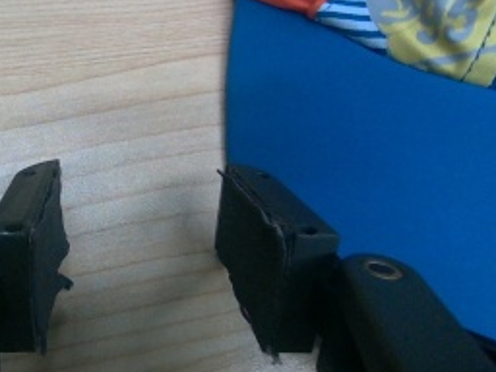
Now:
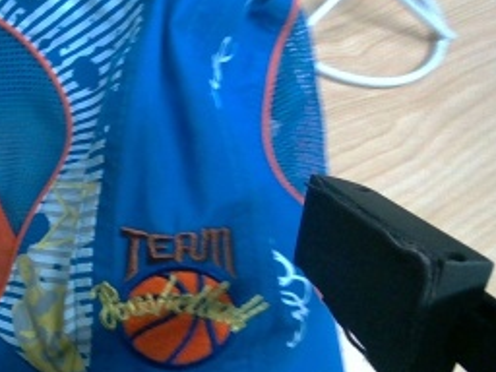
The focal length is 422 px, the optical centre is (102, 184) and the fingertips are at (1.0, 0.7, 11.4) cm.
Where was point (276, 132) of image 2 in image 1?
out of view
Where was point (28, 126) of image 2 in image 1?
out of view
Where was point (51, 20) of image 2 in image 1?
out of view
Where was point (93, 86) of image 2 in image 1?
out of view
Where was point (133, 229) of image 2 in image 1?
out of view
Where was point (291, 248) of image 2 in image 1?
out of view
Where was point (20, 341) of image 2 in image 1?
[379, 24]
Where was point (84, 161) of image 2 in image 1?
out of view
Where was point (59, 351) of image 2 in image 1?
[467, 18]
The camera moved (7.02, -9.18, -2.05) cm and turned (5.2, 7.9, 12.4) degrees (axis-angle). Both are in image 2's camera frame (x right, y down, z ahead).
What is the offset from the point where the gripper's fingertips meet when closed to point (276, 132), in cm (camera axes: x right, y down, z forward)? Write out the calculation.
Match in image 1: out of view, so can't triangulate
Depth ≈ 14.1 cm
Right of the camera = (x − centre x) × depth ÷ focal length = (276 − 102) × 14.1 ÷ 422 = 5.8 cm
Down from the camera = (y − centre y) × depth ÷ focal length = (132 − 184) × 14.1 ÷ 422 = -1.7 cm
Offset = (right, down, depth) − fingertips = (5.8, -1.7, 14.1) − (1.0, 0.7, 11.4) = (4.8, -2.4, 2.7) cm
Between the fingers? no
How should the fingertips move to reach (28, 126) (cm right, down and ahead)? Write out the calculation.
Match in image 1: out of view, so can't triangulate
Depth ≈ 15.1 cm
Right of the camera = (x − centre x) × depth ÷ focal length = (28 − 102) × 15.1 ÷ 422 = -2.6 cm
Down from the camera = (y − centre y) × depth ÷ focal length = (126 − 184) × 15.1 ÷ 422 = -2.1 cm
Offset = (right, down, depth) − fingertips = (-2.6, -2.1, 15.1) − (1.0, 0.7, 11.4) = (-3.6, -2.8, 3.7) cm
Between the fingers? no
